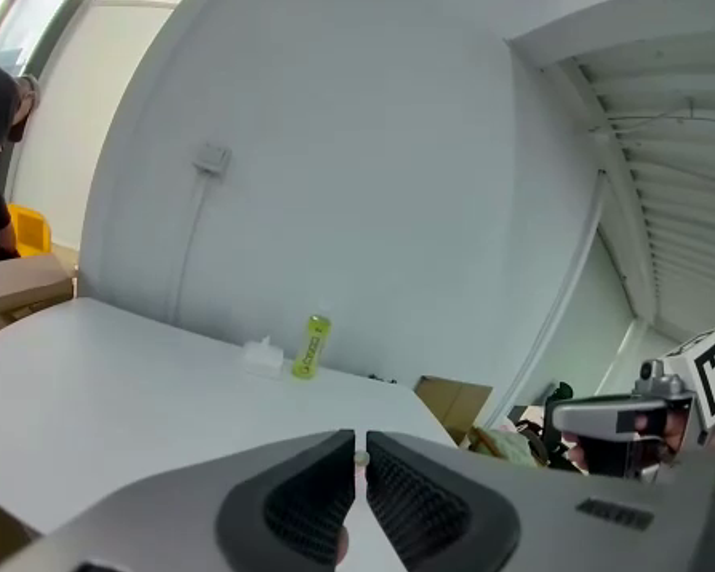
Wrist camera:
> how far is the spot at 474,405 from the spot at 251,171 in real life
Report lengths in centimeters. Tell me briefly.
Approximately 154.4 cm.
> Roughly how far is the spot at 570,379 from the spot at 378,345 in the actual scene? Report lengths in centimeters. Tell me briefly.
Looks like 279.1 cm.
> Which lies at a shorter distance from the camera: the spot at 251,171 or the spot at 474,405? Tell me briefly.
The spot at 251,171, by the look of it.
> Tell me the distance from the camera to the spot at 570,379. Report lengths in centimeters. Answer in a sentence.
The camera is 210.9 cm from the spot at 570,379.
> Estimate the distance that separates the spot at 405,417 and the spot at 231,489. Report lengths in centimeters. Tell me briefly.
About 67.8 cm.
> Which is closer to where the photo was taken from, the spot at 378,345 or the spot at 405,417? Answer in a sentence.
The nearer one is the spot at 405,417.
